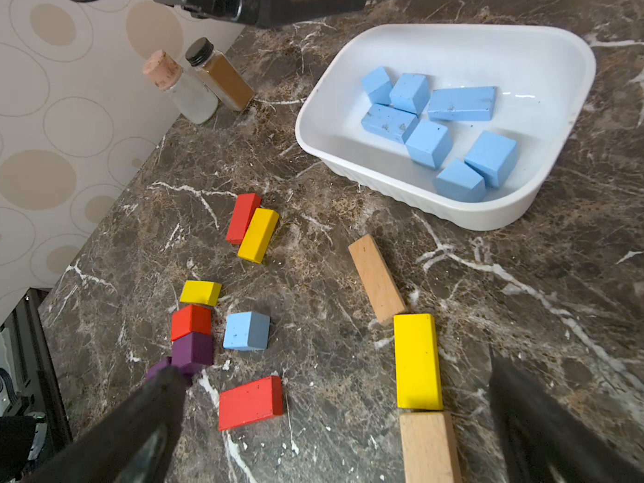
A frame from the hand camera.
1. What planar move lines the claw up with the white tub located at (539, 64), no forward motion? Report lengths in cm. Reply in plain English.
Go 17.3 cm right and 6.7 cm up.
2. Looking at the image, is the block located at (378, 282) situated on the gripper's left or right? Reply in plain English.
Pretty sure it's right.
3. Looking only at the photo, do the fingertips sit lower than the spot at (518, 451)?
No.
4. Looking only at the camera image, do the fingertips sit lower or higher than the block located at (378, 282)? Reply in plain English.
In the camera image, the fingertips appear lower than the block located at (378, 282).
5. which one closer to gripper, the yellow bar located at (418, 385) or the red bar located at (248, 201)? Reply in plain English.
The yellow bar is the nearer one.
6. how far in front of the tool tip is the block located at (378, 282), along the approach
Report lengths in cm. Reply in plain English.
15.3 cm or so.
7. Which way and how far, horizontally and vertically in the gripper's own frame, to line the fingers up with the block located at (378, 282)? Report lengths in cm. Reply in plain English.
In the gripper's own frame, pointing the fingers straight at the block located at (378, 282) calls for a shift of 3.7 cm right and 9.3 cm down.
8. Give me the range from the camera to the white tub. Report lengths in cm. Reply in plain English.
26.8 cm from the camera.
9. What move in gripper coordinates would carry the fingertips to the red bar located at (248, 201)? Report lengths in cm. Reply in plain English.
You'd move 11.2 cm left, 8.9 cm down and 29.3 cm forward.
